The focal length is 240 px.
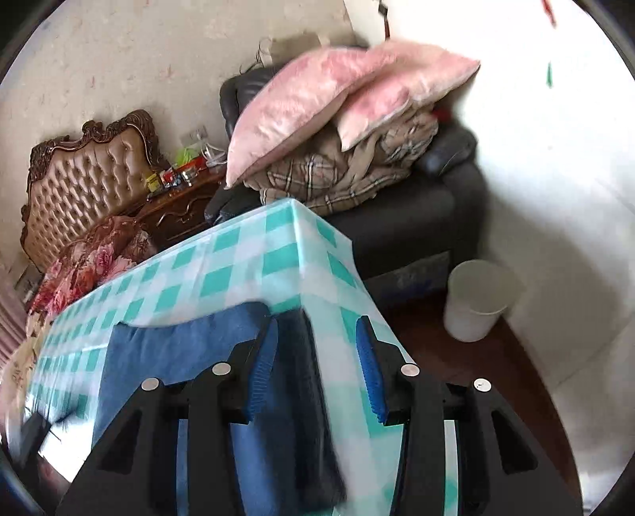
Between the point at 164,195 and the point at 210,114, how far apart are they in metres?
0.549

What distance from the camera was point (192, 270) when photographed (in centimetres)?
41.1

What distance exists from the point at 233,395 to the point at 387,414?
4.9cm

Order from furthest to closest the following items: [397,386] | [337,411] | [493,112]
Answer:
[493,112] → [337,411] → [397,386]

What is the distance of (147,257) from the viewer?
1.048m

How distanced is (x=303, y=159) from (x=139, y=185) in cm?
122.8

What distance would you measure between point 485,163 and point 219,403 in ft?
2.881

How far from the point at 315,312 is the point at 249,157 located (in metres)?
0.489

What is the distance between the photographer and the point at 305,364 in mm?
192

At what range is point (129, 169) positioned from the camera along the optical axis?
3.615ft

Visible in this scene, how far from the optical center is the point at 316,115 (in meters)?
0.540

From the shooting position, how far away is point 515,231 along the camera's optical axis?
582mm

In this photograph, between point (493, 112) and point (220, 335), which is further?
point (493, 112)

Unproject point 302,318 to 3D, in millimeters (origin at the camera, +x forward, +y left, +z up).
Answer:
(222, 16, -52)

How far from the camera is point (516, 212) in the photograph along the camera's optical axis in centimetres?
55.2

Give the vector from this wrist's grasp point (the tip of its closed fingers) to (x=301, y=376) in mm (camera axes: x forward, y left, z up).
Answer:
(56, 16, -56)

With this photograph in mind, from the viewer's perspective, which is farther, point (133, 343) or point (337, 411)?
point (133, 343)

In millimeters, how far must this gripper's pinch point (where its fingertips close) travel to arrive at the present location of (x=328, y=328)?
131

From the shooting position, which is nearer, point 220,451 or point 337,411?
point 220,451

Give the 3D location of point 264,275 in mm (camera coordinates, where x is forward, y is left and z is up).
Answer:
(337, 77, -17)

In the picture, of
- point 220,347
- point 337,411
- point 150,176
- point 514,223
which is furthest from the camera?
point 150,176

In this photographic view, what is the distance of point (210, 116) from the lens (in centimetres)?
114.3

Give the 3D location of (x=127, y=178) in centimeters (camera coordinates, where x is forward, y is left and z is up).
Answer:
(113.1, 122.4, 53.9)

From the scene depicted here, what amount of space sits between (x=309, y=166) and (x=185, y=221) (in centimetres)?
75.6

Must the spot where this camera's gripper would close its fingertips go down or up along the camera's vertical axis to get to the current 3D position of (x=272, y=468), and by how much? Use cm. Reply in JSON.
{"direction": "down", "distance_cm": 10.5}

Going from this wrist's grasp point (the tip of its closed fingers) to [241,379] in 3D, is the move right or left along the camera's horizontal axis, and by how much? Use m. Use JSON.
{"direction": "left", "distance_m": 0.028}

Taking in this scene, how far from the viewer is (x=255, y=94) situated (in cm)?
86.4
